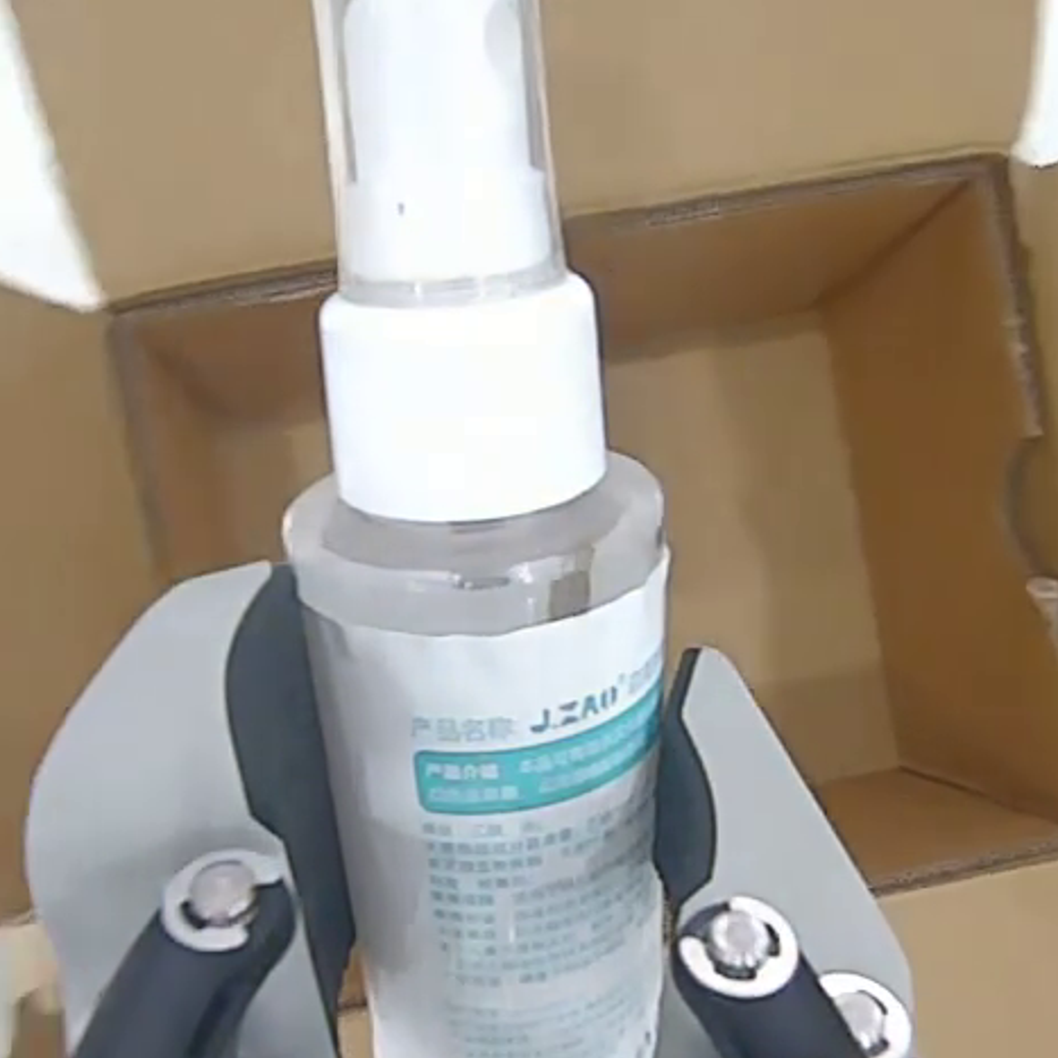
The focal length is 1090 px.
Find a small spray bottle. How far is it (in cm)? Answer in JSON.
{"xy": [481, 567], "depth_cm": 10.1}
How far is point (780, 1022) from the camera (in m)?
0.084
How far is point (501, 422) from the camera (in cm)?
10.0
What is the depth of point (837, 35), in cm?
32.2
